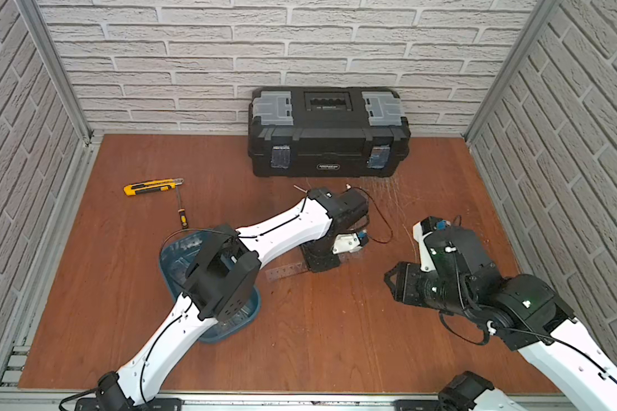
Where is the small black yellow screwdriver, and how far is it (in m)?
(184, 219), 1.022 m
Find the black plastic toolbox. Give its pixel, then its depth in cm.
(322, 131), 99.5 cm
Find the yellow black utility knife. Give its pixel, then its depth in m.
(155, 184), 1.111 m
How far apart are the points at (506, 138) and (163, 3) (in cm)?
96.1
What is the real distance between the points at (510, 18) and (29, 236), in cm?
128.1
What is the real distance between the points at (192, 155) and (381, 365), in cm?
72.3
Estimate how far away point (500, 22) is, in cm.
98.4
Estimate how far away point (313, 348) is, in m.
0.848
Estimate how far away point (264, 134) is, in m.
0.997
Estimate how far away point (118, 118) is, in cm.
123.0
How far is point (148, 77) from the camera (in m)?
1.119
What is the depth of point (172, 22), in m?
0.990
